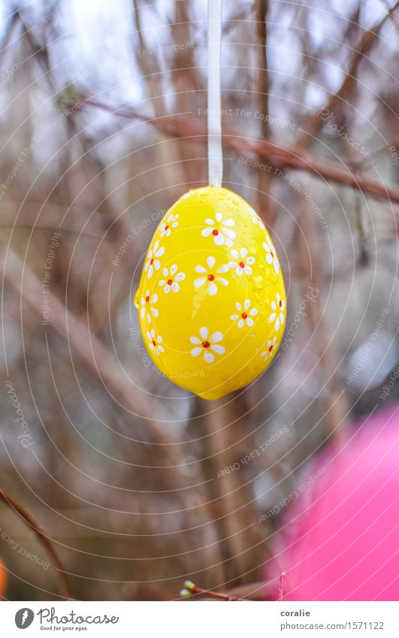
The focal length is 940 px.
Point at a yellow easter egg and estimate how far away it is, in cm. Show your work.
Pixel: (211, 294)
Edges: (210, 186), (213, 398)
Size in the image = √((213 − 210)² + (398 − 186)²) = 212 px
Real size ≈ 6.0 cm
Distance = focal length × real size ÷ size in the image = 940 × 6.0 ÷ 212 = 26.6 cm
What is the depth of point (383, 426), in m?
0.37
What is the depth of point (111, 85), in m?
0.37
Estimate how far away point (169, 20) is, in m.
0.36
